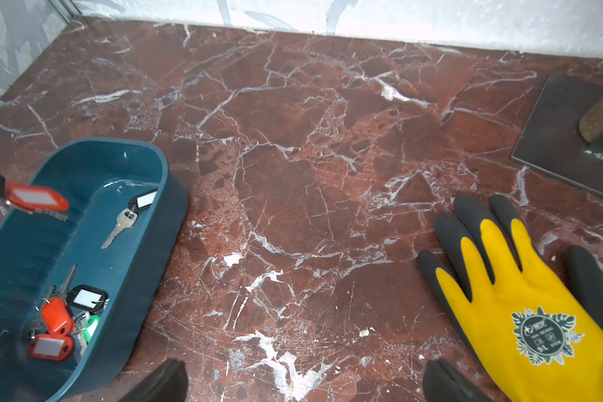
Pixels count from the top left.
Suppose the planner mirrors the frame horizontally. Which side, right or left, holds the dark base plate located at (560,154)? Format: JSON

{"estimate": "left"}

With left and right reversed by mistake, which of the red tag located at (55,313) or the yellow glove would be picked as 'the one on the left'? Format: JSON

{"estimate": "the yellow glove"}

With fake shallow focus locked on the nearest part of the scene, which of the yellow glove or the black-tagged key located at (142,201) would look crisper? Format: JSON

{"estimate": "the yellow glove"}

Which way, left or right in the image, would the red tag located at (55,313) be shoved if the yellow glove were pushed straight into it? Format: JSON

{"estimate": "left"}

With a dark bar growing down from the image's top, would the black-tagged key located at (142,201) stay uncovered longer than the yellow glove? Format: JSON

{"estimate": "no"}

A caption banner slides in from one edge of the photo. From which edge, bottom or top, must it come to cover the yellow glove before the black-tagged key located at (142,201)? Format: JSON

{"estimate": "bottom"}

